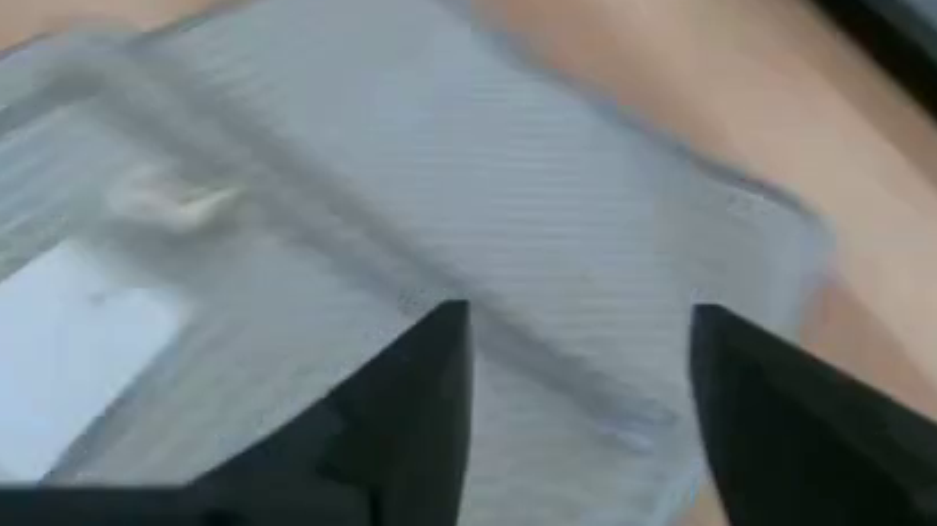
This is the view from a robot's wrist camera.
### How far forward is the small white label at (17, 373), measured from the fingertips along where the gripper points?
Roughly 4.3 cm

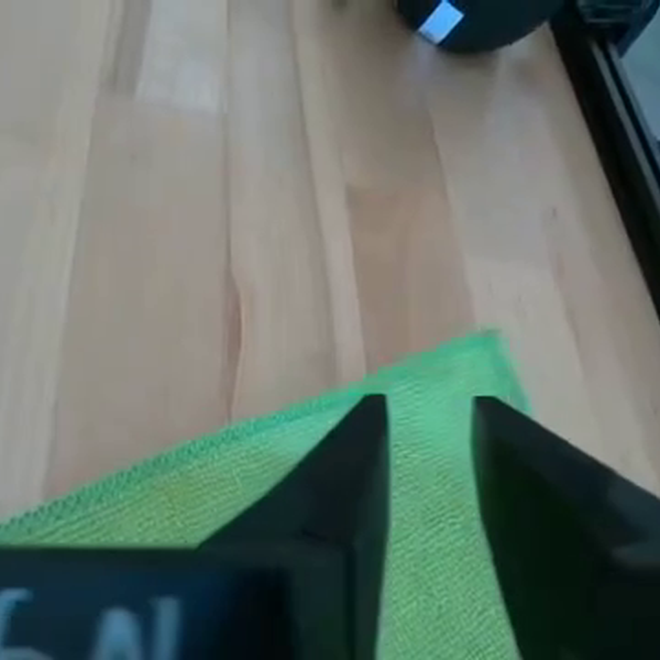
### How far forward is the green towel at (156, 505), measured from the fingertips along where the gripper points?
Roughly 3.4 cm

